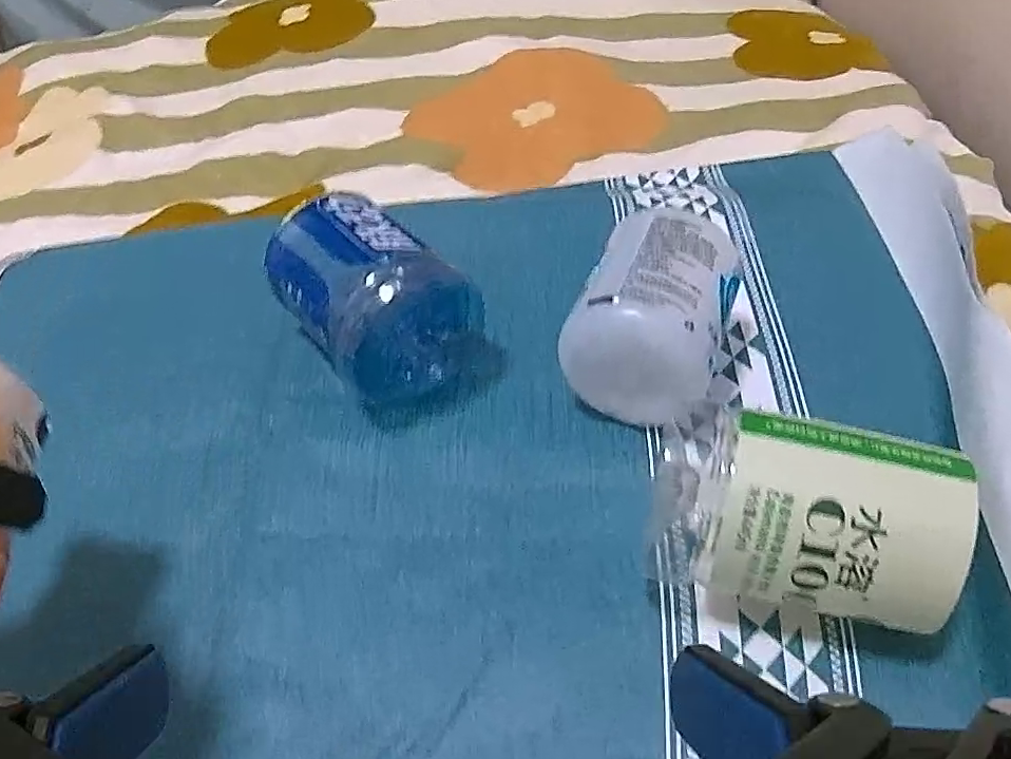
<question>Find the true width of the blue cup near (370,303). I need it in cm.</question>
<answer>5.8 cm</answer>
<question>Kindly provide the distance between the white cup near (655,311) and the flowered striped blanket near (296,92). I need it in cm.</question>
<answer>74.9 cm</answer>
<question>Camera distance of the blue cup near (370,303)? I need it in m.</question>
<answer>0.286 m</answer>
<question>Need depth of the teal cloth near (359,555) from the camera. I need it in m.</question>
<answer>0.288 m</answer>
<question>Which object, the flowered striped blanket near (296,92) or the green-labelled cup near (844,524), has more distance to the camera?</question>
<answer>The flowered striped blanket</answer>
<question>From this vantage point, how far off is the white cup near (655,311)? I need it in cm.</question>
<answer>25.5 cm</answer>
